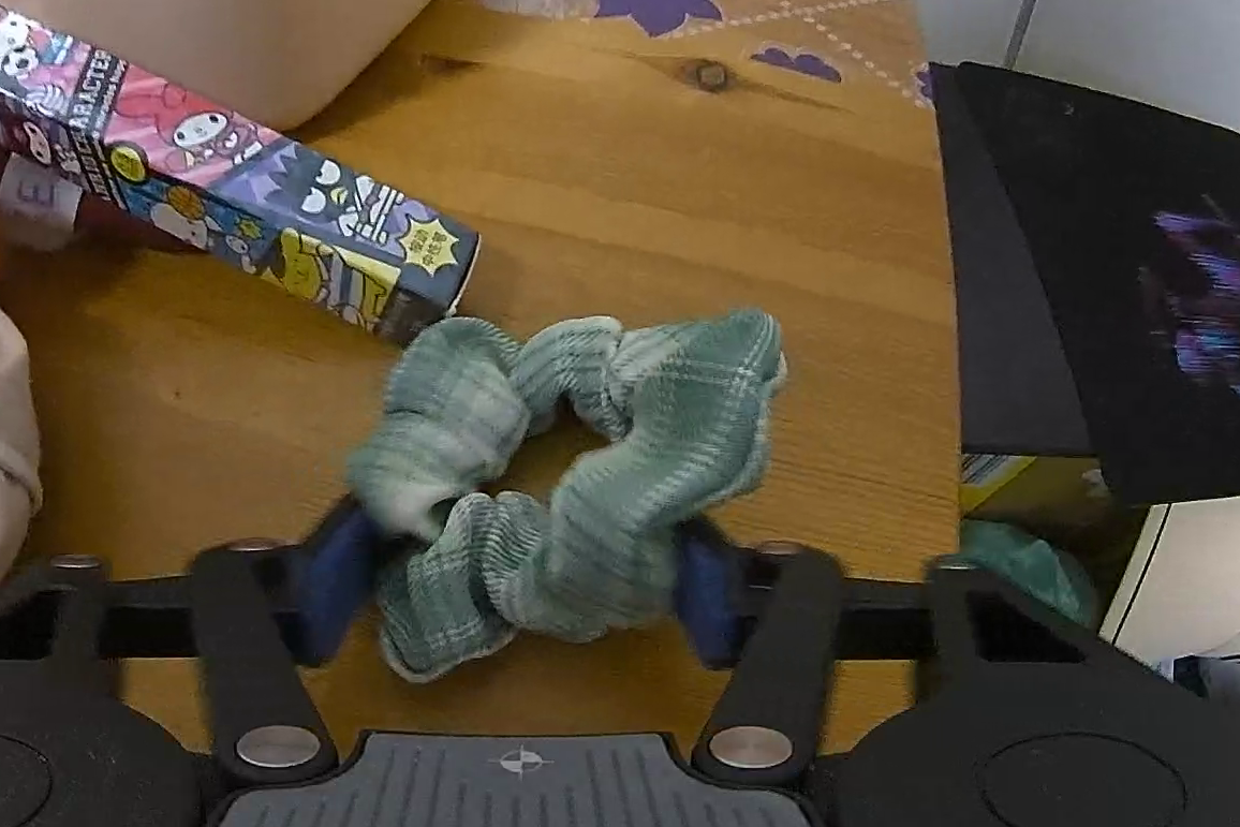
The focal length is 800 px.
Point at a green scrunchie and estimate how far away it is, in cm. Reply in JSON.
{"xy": [682, 396], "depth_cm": 11.6}
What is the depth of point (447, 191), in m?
0.22
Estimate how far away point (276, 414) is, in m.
0.18
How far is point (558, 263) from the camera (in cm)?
20.9
